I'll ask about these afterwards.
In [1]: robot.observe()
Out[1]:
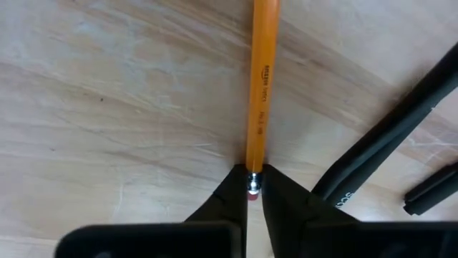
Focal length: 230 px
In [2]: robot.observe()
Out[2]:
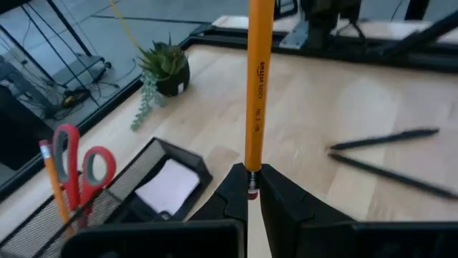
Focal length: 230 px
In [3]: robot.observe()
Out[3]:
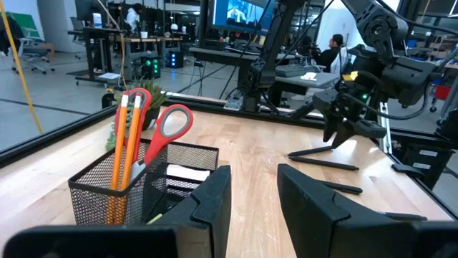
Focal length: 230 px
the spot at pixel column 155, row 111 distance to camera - 54 cm.
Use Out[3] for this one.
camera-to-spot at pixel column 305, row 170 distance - 46 cm.
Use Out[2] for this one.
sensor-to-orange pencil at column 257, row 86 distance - 8 cm.
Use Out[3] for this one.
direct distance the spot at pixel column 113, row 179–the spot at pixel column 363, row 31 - 47 cm.
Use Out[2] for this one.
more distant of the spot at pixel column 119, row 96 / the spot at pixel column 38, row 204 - The spot at pixel column 119, row 96.
